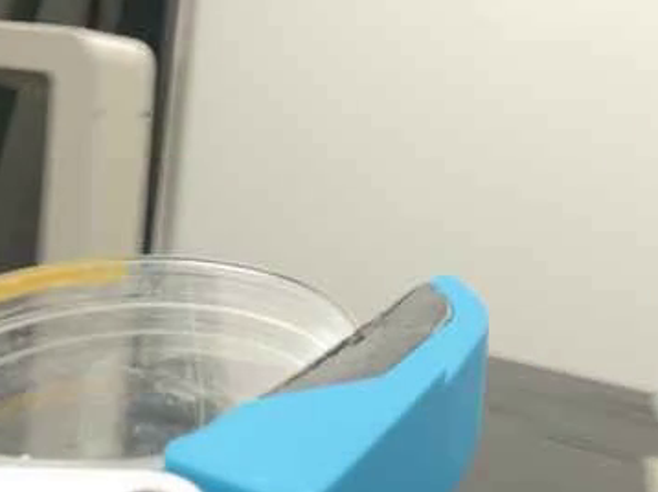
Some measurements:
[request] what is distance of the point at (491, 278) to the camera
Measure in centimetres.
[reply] About 115.9 cm
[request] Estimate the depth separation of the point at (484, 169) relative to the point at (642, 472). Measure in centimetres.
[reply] About 58.1 cm
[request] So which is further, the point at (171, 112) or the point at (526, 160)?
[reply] The point at (171, 112)
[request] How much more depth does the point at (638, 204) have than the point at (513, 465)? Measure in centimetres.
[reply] About 50.9 cm
